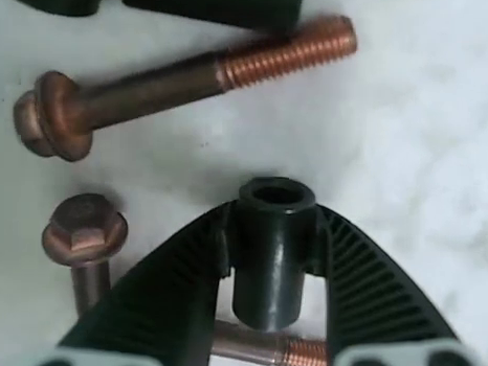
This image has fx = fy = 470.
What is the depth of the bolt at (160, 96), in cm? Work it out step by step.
Physical span: about 7.2 cm
Edge pixels: (15, 125), (304, 68)
Span in pixels = sqrt((304 - 15)^2 + (125 - 68)^2) = 295 px
Distance = focal length * physical span / span in pixels = 470 * 7.2 / 295 = 11.5 cm
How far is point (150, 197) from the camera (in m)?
0.14
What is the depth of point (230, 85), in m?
0.11
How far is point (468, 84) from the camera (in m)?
0.11
